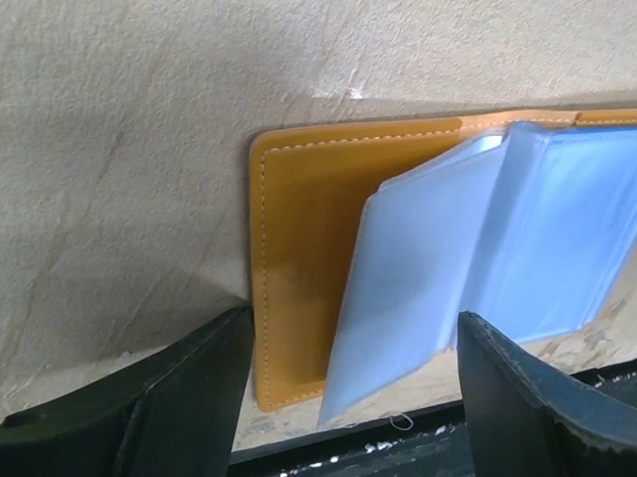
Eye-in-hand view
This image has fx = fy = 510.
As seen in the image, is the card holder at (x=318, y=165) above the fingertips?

yes

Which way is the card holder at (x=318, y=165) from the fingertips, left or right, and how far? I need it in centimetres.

left: 0.8

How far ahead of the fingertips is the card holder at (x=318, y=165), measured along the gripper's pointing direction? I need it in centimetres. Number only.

1.8

